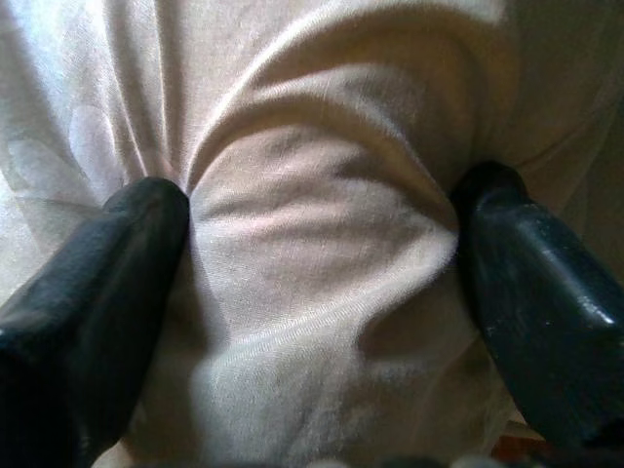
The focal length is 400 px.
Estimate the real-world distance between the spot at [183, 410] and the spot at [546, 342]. approx. 61 millimeters
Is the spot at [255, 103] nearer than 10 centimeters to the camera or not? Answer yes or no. yes
